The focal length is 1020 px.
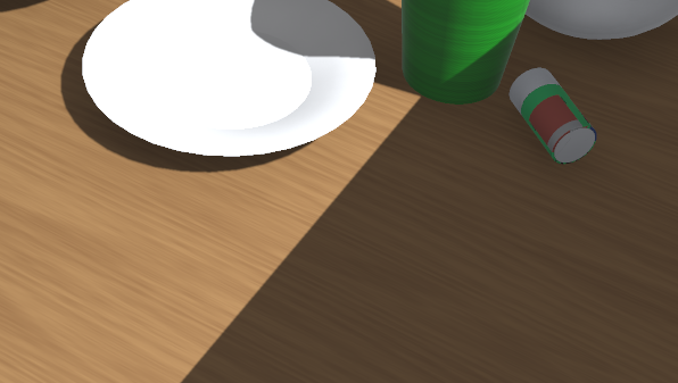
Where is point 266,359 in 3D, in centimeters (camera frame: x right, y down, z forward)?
(-3.1, 7.1, 43.4)

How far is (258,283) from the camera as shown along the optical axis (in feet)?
1.519

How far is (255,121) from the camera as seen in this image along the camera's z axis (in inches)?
21.08

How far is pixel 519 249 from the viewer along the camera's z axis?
0.487 m

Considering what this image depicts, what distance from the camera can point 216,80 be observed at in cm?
55.8

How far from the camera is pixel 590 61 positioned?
1.955 ft

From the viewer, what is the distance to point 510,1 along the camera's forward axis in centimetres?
50.9

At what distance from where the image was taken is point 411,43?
547 millimetres

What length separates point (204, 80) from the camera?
55.7cm

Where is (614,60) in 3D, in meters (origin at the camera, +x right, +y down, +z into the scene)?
(0.163, -0.077, 0.598)

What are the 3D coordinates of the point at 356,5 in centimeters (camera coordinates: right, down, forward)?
(1.1, -11.4, 62.3)

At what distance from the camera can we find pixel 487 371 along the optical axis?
43.6cm
